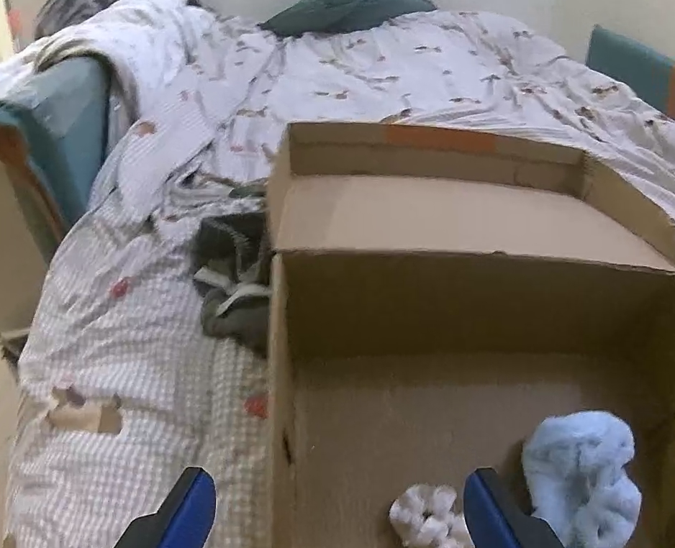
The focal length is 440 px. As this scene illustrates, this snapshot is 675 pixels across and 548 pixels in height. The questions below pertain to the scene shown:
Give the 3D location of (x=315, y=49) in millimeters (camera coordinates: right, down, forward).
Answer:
(-63, -664, 1180)

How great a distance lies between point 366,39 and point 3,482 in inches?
58.16

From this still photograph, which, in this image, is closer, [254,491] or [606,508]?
[606,508]

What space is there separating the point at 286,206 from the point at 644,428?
31.8 centimetres

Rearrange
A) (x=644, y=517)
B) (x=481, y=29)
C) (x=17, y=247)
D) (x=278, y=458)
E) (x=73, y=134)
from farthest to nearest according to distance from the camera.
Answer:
1. (x=481, y=29)
2. (x=17, y=247)
3. (x=73, y=134)
4. (x=644, y=517)
5. (x=278, y=458)

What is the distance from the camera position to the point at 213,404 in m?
0.30

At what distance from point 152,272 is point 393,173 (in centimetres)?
24.3

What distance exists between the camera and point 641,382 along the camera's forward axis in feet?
0.93

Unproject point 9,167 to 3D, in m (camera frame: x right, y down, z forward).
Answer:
(-0.344, -0.132, 0.370)

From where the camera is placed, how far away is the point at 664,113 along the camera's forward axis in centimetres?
102.2

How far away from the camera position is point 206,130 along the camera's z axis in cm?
64.0

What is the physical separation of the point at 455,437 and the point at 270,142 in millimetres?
552

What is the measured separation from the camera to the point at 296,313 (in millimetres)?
269

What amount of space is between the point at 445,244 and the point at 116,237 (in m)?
0.34

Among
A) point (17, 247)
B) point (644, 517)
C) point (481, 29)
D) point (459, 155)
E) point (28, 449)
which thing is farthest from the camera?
point (481, 29)

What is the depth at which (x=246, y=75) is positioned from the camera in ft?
2.89

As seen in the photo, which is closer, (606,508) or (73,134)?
(606,508)

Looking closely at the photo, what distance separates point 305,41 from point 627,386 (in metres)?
1.28

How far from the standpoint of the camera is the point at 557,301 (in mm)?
270

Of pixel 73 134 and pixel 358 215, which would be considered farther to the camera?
pixel 73 134

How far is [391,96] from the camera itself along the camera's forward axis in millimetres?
889

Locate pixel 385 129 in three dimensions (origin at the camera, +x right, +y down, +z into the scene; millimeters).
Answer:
(42, -130, 381)

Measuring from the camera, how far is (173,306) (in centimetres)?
37.5
